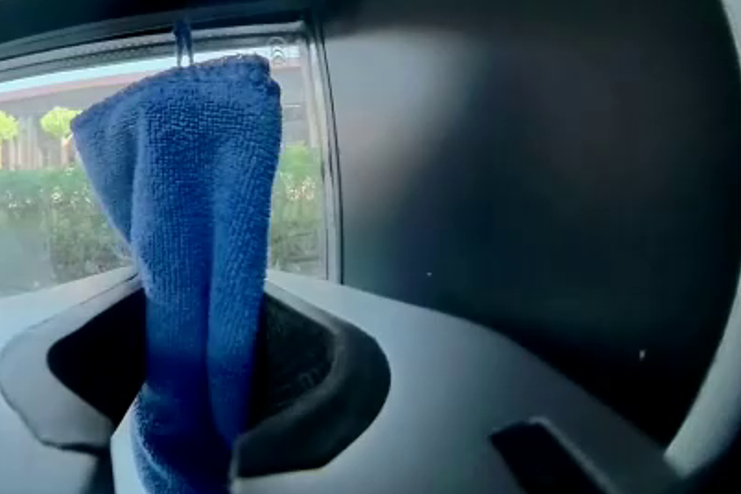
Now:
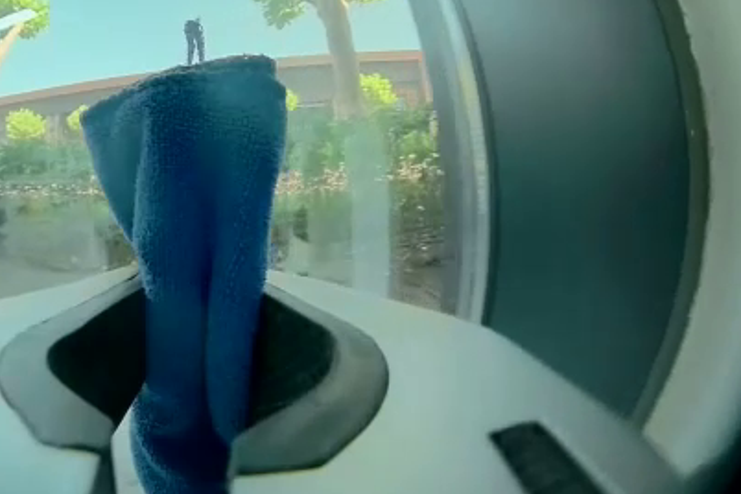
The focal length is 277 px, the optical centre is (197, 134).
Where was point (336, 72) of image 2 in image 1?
hidden
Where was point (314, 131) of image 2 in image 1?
hidden
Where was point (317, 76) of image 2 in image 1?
hidden
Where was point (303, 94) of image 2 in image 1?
hidden
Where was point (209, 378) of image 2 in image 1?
on the gripper
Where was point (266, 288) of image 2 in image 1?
on the gripper
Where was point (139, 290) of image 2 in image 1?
on the gripper
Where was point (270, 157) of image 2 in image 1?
on the gripper
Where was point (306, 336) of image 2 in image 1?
on the gripper
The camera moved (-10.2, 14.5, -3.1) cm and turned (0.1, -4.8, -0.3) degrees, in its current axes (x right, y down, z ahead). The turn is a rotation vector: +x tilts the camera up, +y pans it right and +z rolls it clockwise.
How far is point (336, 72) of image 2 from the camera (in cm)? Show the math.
In image 1: hidden, so can't triangulate
Depth ~ 18.7 cm
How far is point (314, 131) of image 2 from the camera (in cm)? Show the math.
In image 1: hidden, so can't triangulate
Depth ~ 19.2 cm
